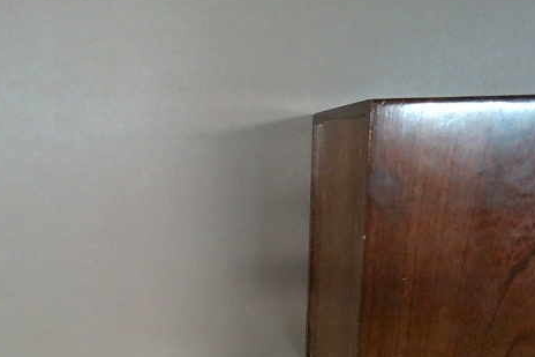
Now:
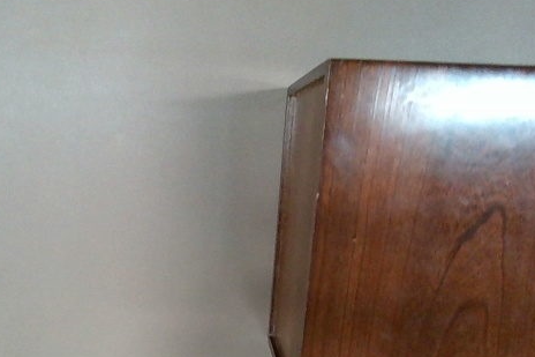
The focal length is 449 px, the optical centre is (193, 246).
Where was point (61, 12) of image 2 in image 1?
[79, 52]
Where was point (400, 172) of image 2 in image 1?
[448, 209]
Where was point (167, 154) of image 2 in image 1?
[194, 187]
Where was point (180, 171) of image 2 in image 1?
[208, 204]
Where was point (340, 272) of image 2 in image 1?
[390, 311]
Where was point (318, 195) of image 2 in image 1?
[365, 236]
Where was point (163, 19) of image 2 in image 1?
[182, 53]
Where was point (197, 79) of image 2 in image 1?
[220, 111]
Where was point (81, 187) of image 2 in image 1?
[108, 226]
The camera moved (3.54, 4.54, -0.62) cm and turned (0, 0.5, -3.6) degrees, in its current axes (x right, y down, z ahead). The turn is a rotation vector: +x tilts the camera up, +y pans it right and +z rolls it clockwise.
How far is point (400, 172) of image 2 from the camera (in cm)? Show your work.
Same point in image 1: (448, 209)
Lens distortion: small
Corrected for the turn = (448, 209) rotated by (0, -0.5, 3.6) degrees = (445, 225)
Disparity in y = 225 − 172 = 53 px
Pixels from centre = 225 − 246 = -21 px
Depth = (focal length × move down − pixels from centre × move ahead) / disparity = (449 × 4.54 − (-21) × (-0.62)) / 53 = (2038.46 − 13.02) / 53 = 2025.44 / 53 = 38.2 cm
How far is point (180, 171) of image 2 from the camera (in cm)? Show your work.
Same point in image 1: (208, 204)
Lens distortion: small
Corrected for the turn = (208, 204) rotated by (0, -0.5, 3.6) degrees = (207, 205)
Disparity in y = 205 − 171 = 34 px
Pixels from centre = 205 − 246 = -41 px
Depth = (focal length × move down − pixels from centre × move ahead) / disparity = (449 × 4.54 − (-41) × (-0.62)) / 34 = (2038.46 − 25.42) / 34 = 2013.04 / 34 = 59.2 cm
